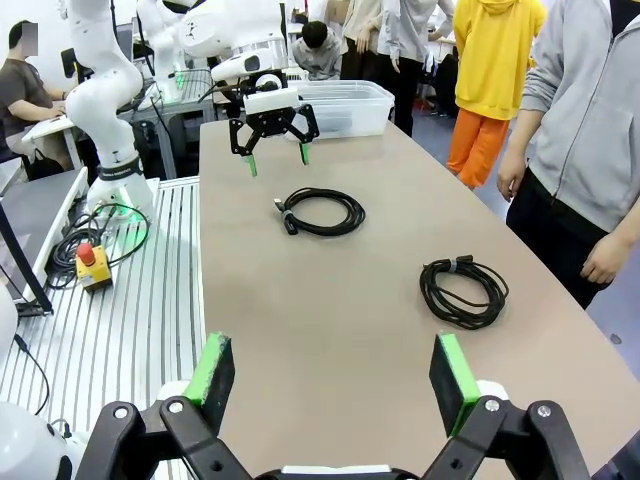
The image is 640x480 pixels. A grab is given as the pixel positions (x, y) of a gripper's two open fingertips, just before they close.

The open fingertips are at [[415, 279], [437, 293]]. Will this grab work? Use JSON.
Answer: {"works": false, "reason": "finger_hits_object"}

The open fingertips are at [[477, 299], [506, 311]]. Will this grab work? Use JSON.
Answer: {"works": true}

